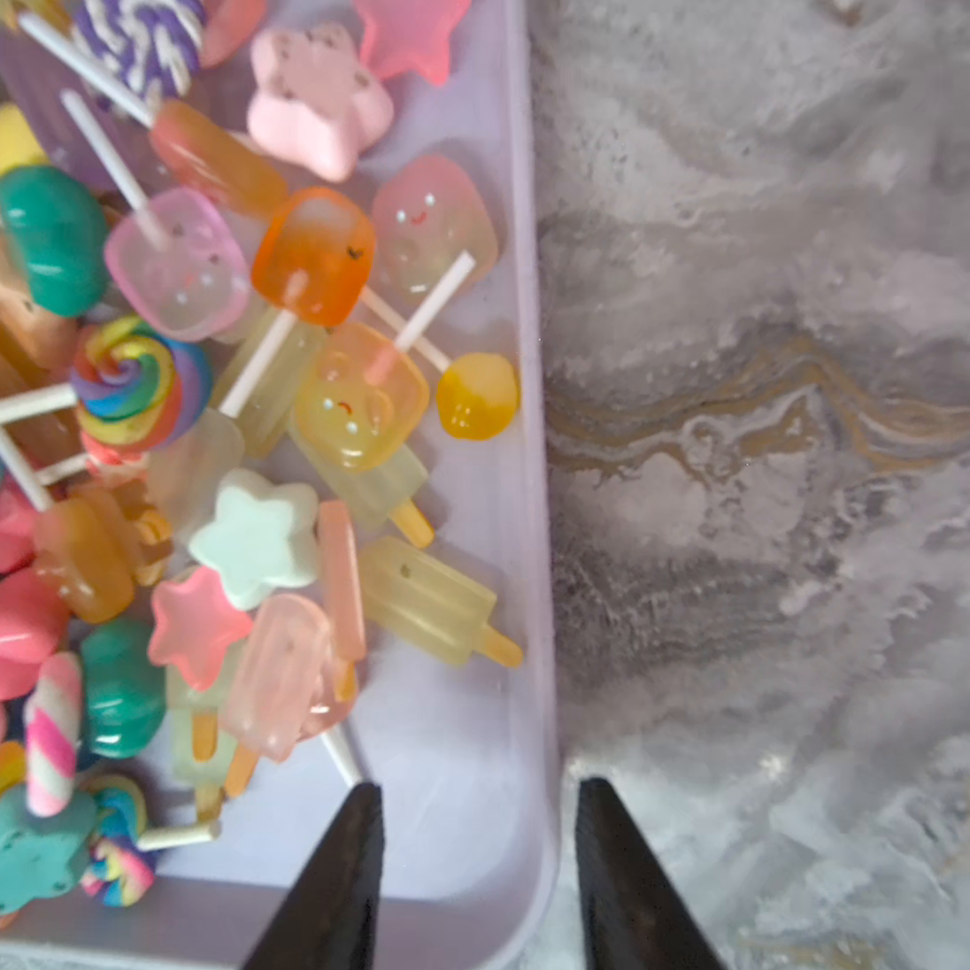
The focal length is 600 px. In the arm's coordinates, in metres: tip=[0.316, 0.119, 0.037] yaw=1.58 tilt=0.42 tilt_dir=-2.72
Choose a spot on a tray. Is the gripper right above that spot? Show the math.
Tray: pixel (450, 732)
Going straight down, the gripper lands at: (498, 736)
Gap right in the image ≈ -0.010 m
Gap up in the image ≈ -0.001 m
Image right, in the arm's axes = (cos(yaw), sin(yaw)) = (cos(1.58), sin(1.58)) = (-0.009, 1.000)
Image up, in the arm's axes = (-sin(yaw), cos(yaw)) = (-1.000, -0.009)
Move = gap right * image right + gap up * image up = -0.010 * (-0.009, 1.000) + (-0.001) * (-1.000, -0.009) = (0.001, -0.010) m
New position = tip + move = (0.316, 0.119) + (0.001, -0.010) = (0.317, 0.109) m
Length of the move = sqrt(0.001^2 + (-0.010)^2) = 0.010 m
Lined up (within 0.02 m)? 0.010 < 0.02, so yes
